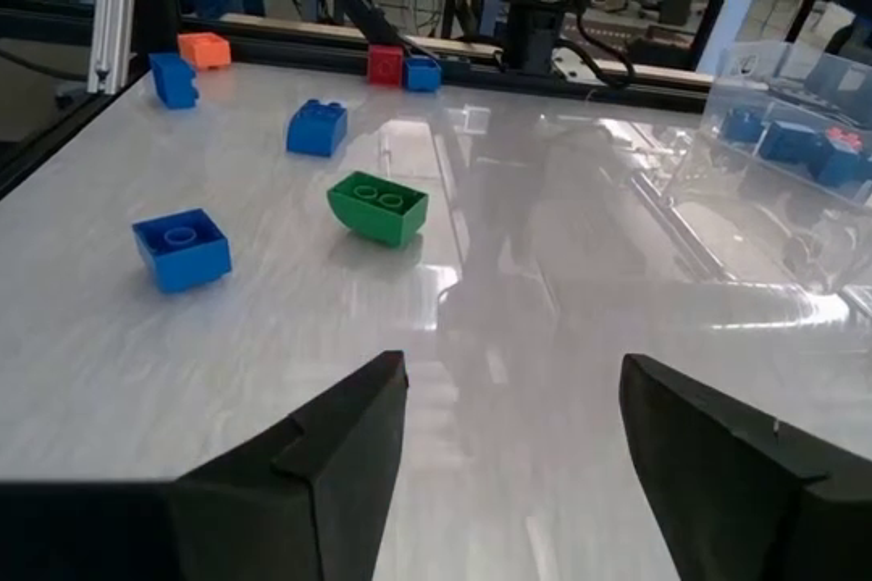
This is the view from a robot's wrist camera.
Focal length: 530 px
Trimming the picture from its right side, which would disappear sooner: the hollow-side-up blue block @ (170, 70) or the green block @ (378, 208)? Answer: the green block
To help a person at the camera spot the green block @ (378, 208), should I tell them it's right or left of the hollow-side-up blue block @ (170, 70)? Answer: right
